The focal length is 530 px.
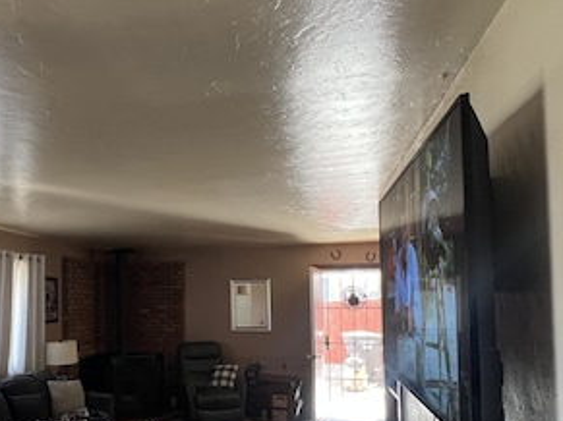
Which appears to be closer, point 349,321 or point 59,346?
point 59,346

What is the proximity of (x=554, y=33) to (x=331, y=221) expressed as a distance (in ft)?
13.2

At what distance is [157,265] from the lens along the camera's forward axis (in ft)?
23.8

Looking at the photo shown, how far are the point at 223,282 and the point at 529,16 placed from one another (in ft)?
20.2

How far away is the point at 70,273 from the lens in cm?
627

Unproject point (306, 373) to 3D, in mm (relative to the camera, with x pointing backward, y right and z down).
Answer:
(-6918, 288, 2154)

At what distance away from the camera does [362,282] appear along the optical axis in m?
7.15

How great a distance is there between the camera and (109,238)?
6.00 m

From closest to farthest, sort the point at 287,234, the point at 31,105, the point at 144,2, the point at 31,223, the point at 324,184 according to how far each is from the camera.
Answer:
the point at 144,2 → the point at 31,105 → the point at 324,184 → the point at 31,223 → the point at 287,234

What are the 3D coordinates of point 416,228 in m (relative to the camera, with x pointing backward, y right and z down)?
(-1.71, 0.38, 0.07)

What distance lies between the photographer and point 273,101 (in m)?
2.05

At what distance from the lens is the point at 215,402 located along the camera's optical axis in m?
5.96

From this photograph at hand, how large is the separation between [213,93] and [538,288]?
1.18m

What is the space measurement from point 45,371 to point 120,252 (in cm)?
219

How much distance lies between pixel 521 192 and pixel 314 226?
13.9 ft

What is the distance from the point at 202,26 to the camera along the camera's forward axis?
1466 mm

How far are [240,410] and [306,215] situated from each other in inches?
109

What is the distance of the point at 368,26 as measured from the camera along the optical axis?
1.58 m

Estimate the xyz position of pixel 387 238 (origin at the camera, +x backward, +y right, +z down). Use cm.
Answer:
(-247, 43, 14)

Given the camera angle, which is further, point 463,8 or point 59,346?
point 59,346

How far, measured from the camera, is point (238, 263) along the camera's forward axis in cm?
725

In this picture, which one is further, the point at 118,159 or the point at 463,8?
the point at 118,159

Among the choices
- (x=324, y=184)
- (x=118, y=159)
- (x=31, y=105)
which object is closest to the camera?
(x=31, y=105)
